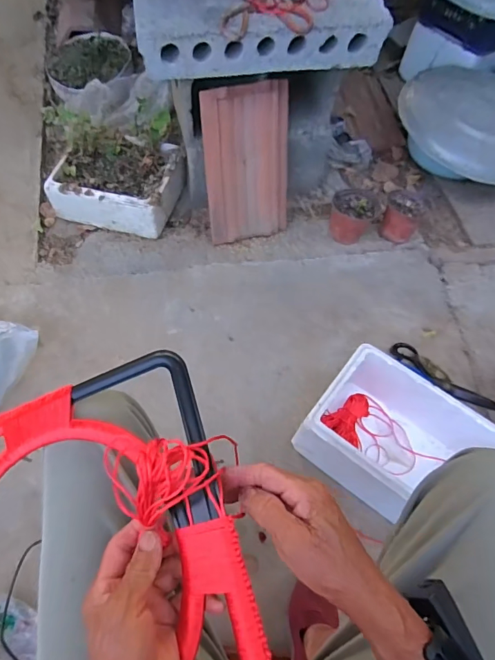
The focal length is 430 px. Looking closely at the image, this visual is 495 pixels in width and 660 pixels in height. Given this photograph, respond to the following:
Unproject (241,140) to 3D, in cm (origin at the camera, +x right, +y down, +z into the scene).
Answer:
(-2.0, -43.8, 105.6)

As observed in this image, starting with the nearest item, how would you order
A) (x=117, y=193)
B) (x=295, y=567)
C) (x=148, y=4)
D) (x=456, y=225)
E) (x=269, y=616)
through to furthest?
(x=295, y=567)
(x=269, y=616)
(x=148, y=4)
(x=117, y=193)
(x=456, y=225)

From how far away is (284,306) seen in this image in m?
1.033

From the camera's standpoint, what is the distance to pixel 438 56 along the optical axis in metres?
1.525

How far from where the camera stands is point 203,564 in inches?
12.11

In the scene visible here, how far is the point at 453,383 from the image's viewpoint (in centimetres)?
103.4

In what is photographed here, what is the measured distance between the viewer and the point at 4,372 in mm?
826

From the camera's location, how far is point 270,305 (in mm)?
1036

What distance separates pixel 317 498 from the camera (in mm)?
313

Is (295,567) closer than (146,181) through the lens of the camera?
Yes

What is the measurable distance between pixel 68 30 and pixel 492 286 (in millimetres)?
1571

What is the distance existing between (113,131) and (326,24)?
1.971 feet

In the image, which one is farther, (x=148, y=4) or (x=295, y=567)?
(x=148, y=4)

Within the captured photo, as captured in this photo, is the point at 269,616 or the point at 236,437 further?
the point at 236,437

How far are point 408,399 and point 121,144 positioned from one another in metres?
0.968

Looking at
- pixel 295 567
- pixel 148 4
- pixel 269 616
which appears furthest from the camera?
pixel 148 4

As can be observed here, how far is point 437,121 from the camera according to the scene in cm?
130.4

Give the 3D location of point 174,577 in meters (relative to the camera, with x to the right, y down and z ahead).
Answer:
(-0.060, 0.201, 0.323)

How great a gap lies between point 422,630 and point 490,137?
135.8 cm

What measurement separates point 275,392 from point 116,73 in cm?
114.5

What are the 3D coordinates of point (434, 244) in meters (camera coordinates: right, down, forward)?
(0.509, -0.225, 1.247)

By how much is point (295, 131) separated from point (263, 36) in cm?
29.1

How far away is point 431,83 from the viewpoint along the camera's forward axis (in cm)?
139.6
